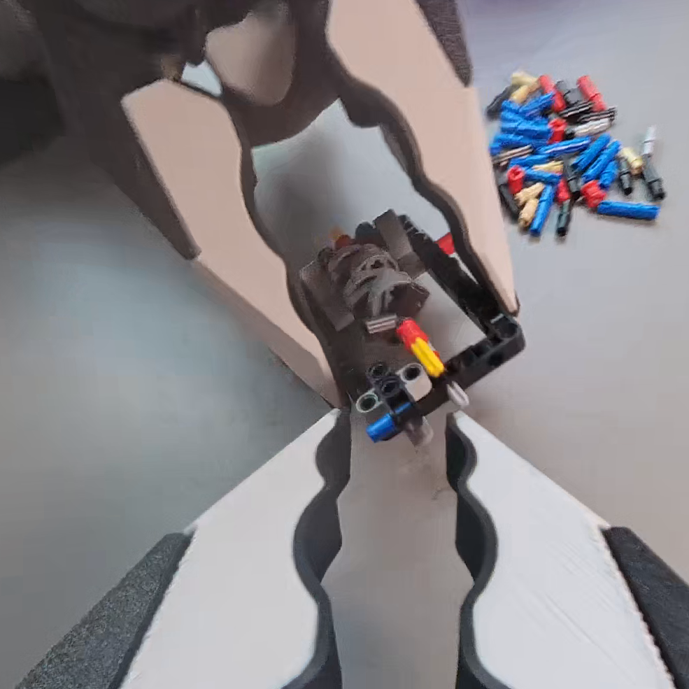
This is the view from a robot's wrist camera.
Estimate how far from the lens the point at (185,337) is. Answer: In camera coordinates, the point at (185,337) has a depth of 244 millimeters.
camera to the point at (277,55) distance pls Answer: By my estimate, the point at (277,55) is 196 millimeters from the camera.
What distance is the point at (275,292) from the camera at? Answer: In camera coordinates, the point at (275,292) has a depth of 177 millimeters.
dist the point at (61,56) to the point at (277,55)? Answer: The straight-line distance between the point at (61,56) and the point at (277,55) is 59 millimeters.
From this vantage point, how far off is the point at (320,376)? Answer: The distance from the camera to the point at (320,376) is 182 millimeters.
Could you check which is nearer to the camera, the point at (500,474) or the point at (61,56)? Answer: Of the point at (61,56) and the point at (500,474), the one nearer the lens is the point at (500,474).
